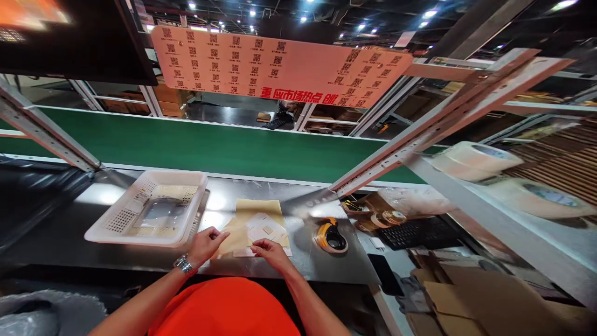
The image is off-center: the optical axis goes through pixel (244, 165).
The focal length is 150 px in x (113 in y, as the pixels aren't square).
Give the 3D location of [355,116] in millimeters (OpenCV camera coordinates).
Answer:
(1205, -715, 1601)

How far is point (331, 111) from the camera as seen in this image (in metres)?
1.69

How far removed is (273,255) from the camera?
436 mm

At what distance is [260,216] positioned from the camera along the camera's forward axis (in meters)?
0.72

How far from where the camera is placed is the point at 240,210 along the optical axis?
742 millimetres

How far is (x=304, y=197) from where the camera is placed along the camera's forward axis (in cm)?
90.2

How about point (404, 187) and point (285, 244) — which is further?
point (404, 187)

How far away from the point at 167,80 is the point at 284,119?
1.53 meters

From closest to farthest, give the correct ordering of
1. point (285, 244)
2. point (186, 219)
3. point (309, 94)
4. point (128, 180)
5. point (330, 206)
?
point (309, 94)
point (186, 219)
point (285, 244)
point (330, 206)
point (128, 180)

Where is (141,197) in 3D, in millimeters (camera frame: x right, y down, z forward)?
(-499, 197, 714)

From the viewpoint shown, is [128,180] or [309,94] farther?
[128,180]

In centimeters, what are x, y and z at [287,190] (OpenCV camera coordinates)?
(26.8, 19.7, 91.5)

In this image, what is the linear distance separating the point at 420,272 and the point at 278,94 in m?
1.20

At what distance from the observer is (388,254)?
74.7 centimetres

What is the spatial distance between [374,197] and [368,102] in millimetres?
796

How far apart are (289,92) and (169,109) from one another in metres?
1.66

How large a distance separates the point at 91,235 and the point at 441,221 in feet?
6.22

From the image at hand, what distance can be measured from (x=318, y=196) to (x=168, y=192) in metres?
0.88

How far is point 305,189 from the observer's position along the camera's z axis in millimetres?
954

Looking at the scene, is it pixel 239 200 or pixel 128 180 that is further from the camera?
pixel 128 180

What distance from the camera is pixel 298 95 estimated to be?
42.3cm

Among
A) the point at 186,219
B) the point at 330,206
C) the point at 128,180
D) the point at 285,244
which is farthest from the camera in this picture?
the point at 128,180

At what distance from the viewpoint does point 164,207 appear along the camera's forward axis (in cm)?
70.8
